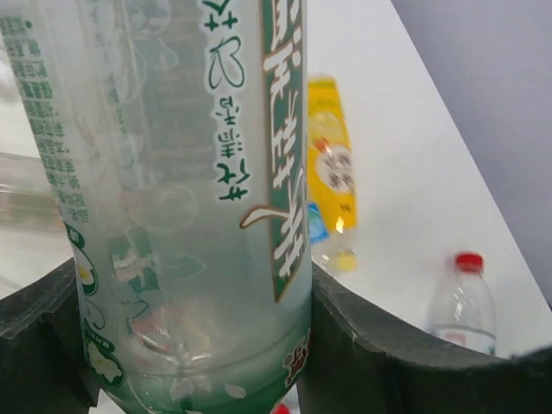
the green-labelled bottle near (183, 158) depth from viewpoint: 7.2 centimetres
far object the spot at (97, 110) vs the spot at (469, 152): The spot at (469, 152)
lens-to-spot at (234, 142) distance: 7.4 centimetres
